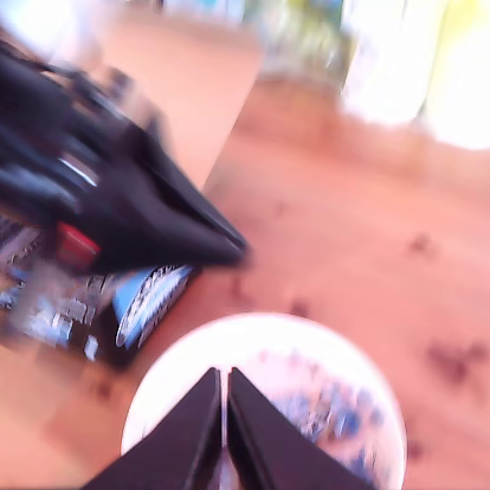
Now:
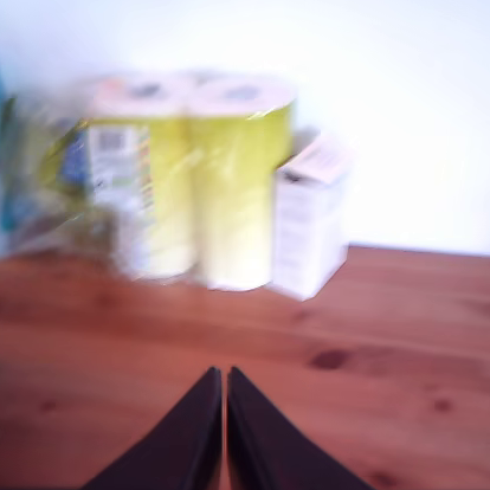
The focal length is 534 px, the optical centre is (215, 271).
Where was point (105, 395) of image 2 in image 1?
[328, 214]
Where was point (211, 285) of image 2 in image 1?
[438, 137]
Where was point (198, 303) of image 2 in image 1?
[421, 150]
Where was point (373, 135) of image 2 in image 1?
out of view
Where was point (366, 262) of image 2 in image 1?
out of view
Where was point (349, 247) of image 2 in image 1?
out of view
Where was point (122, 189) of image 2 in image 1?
[381, 16]
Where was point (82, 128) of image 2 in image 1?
out of view
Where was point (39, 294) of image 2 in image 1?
[267, 115]
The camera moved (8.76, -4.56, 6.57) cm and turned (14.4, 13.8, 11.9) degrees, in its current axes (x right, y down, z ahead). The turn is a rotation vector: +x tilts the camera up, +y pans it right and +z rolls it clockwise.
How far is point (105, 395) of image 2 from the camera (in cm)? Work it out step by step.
In image 1: (328, 214)
Lens distortion: small
Corrected for the turn = (328, 214) rotated by (-14.4, -13.8, -11.9) degrees = (198, 340)
Disparity in x = 198 - 105 = 93 px
Pixels from centre = 198 - 215 = -17 px
Depth = (focal length * move right - pixels from centre * move ahead) / disparity = (534 * 8.76 - (-17) * 6.57) / 93 = (4677.84 - (-111.69)) / 93 = 4789.53 / 93 = 51.5 cm
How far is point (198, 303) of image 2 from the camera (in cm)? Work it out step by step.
In image 1: (421, 150)
Lens distortion: small
Corrected for the turn = (421, 150) rotated by (-14.4, -13.8, -11.9) degrees = (267, 265)
Disparity in x = 267 - 198 = 69 px
Pixels from centre = 267 - 215 = 52 px
Depth = (focal length * move right - pixels from centre * move ahead) / disparity = (534 * 8.76 - 52 * 6.57) / 69 = (4677.84 - 341.64) / 69 = 4336.2 / 69 = 62.8 cm
